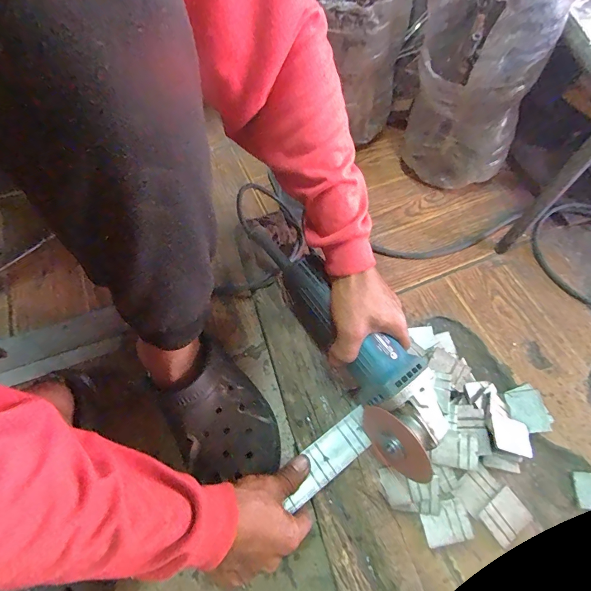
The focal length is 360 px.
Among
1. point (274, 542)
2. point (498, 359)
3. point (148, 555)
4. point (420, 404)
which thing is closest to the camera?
point (148, 555)

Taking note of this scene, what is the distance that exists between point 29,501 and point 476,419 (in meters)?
0.429

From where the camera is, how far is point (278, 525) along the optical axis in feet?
0.999

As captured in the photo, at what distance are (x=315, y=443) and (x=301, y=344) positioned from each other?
117mm

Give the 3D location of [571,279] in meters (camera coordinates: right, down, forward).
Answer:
(0.422, -0.025, 0.545)

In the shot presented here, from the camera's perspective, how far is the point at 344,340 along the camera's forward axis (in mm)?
357

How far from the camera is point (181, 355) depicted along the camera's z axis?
1.212ft

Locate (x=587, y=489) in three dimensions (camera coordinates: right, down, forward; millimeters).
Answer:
(336, 223, 410)

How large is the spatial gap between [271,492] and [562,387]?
400mm

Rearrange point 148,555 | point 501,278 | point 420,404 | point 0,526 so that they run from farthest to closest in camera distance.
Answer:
point 501,278 > point 420,404 > point 148,555 > point 0,526

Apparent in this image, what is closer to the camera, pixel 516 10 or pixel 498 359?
pixel 516 10

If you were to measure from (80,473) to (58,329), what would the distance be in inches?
13.08

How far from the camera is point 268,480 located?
33.0cm

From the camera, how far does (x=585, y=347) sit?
0.491 meters

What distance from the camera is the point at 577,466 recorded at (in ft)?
1.379

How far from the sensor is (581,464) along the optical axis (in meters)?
0.421

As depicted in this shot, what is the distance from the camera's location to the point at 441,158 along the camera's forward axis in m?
0.593

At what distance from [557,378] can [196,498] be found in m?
0.468

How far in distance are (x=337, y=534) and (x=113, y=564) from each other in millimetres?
214

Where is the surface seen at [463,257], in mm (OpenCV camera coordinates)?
(266, -61, 566)

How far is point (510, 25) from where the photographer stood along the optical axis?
399 mm

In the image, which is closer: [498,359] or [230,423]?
[230,423]

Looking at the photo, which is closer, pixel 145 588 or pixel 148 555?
pixel 148 555
